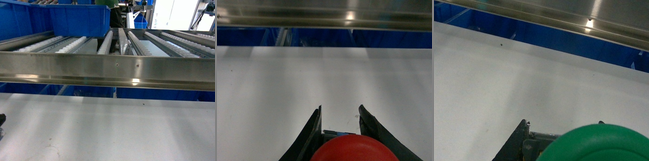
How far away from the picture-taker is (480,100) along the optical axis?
30.7 cm

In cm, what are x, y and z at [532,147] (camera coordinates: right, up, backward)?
(-0.4, -2.7, -7.5)

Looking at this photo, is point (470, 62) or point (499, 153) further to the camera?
point (470, 62)

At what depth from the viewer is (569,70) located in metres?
0.38

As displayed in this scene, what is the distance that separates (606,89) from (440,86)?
0.976 feet

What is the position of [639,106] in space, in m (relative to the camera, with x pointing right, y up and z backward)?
(0.180, -0.047, -0.338)

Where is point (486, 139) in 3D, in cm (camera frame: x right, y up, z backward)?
(-7.8, -8.4, -26.4)

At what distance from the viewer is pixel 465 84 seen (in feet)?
1.07

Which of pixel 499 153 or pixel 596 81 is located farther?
pixel 596 81

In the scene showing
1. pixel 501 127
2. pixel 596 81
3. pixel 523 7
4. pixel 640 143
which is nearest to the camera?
pixel 640 143

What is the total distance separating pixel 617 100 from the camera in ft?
1.11

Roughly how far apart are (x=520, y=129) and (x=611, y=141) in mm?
41

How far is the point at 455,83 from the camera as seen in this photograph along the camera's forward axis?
0.33 metres

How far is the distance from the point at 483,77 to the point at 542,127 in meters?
0.14

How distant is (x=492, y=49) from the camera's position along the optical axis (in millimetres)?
393

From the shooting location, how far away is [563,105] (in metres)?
0.32

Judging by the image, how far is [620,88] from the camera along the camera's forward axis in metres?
0.36

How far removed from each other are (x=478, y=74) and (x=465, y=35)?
0.400 feet

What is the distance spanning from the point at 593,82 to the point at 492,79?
19.3cm

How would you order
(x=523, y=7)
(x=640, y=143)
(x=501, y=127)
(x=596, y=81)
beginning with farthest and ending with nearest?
(x=596, y=81) → (x=523, y=7) → (x=501, y=127) → (x=640, y=143)

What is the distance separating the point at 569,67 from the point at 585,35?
0.08 meters

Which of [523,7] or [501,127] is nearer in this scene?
[501,127]

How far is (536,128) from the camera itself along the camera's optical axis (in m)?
0.28
